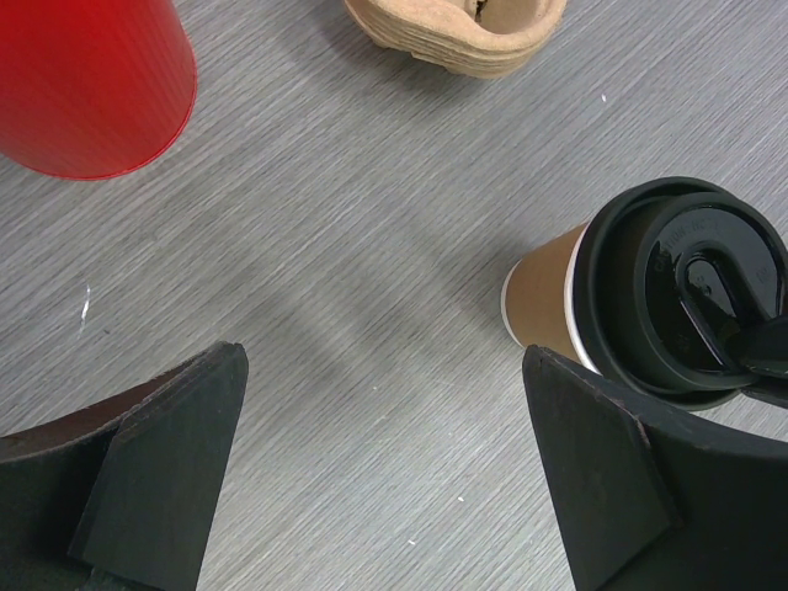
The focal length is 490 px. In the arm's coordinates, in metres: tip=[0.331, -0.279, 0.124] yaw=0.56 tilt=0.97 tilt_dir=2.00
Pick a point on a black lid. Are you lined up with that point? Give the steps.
Black lid: pixel (680, 270)
Going straight down, the gripper lands at: (348, 350)
Offset right in the picture ≈ 0.104 m
Offset up in the picture ≈ 0.029 m
Picture right, in the arm's axes = (cos(yaw), sin(yaw)) = (cos(0.56), sin(0.56)) = (0.847, 0.531)
Picture up, in the arm's axes = (-sin(yaw), cos(yaw)) = (-0.531, 0.847)
Move = offset right × picture right + offset up × picture up = 0.104 × (0.847, 0.531) + 0.029 × (-0.531, 0.847) = (0.073, 0.080) m
Goal = tip + move = (0.331, -0.279) + (0.073, 0.080) = (0.404, -0.199) m
Length of the move = √(0.073² + 0.080²) = 0.108 m
Lined up (within 0.02 m)? 0.108 ≥ 0.02, so no
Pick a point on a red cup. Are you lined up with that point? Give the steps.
Red cup: pixel (100, 73)
Going straight down, the gripper lands at: (348, 350)
Offset right in the picture ≈ -0.094 m
Offset up in the picture ≈ 0.097 m
Picture right, in the arm's axes = (cos(yaw), sin(yaw)) = (cos(0.56), sin(0.56)) = (0.847, 0.531)
Picture up, in the arm's axes = (-sin(yaw), cos(yaw)) = (-0.531, 0.847)
Move = offset right × picture right + offset up × picture up = -0.094 × (0.847, 0.531) + 0.097 × (-0.531, 0.847) = (-0.131, 0.032) m
Goal = tip + move = (0.331, -0.279) + (-0.131, 0.032) = (0.200, -0.247) m
Length of the move = √((-0.131)² + 0.032²) = 0.135 m
Lined up (within 0.02 m)? 0.135 ≥ 0.02, so no
